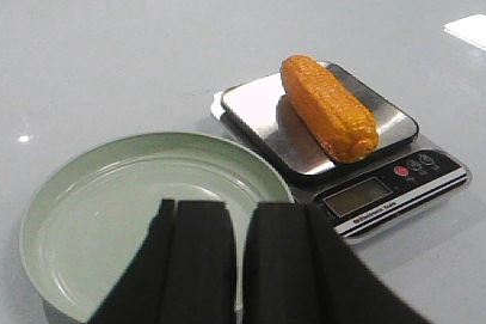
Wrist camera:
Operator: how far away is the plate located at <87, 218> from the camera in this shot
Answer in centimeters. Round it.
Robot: The distance between the lens and the plate located at <87, 218> is 45 centimeters.
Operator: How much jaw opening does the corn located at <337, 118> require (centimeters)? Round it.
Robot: To grasp the corn located at <337, 118>, the gripper must open about 4 centimeters.
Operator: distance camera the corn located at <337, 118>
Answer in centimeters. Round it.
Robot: The distance from the camera to the corn located at <337, 118> is 45 centimeters.
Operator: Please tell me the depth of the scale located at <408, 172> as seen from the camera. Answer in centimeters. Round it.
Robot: From the viewpoint of this photo, the scale located at <408, 172> is 48 centimeters away.
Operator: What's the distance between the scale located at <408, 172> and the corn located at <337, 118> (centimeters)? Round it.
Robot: The straight-line distance between the scale located at <408, 172> and the corn located at <337, 118> is 8 centimeters.
